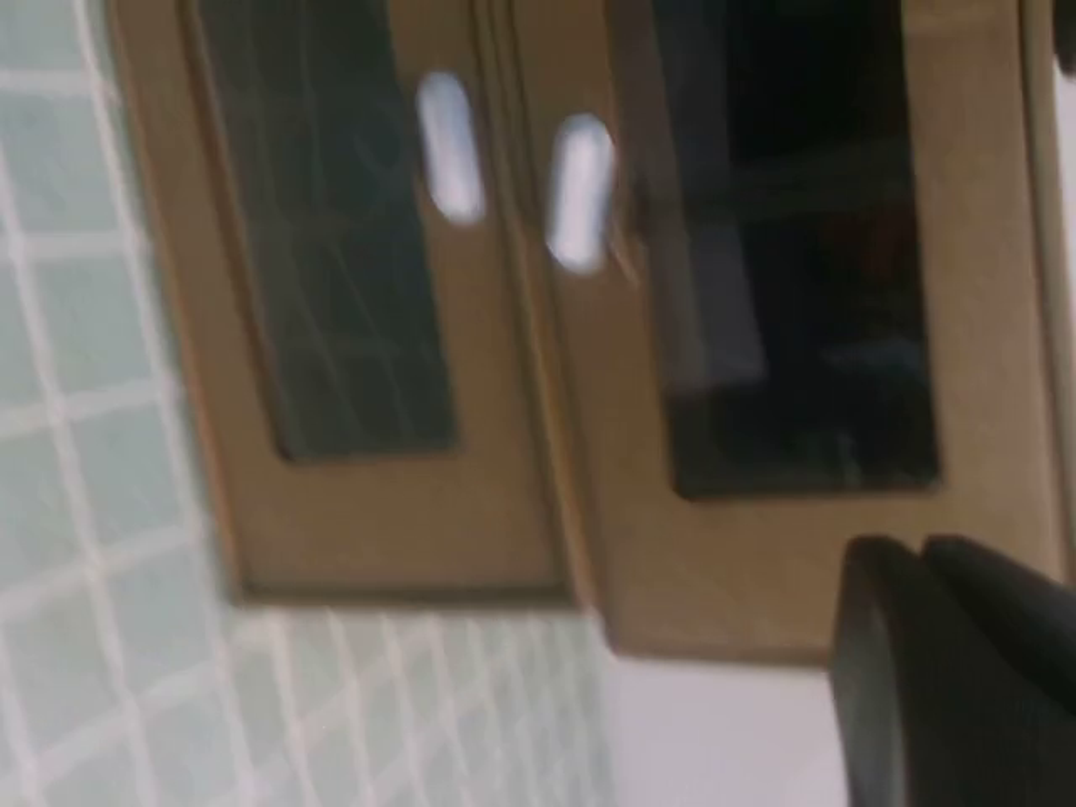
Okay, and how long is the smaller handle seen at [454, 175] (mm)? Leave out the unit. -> 44
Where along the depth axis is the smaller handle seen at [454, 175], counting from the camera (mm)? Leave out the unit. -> 301
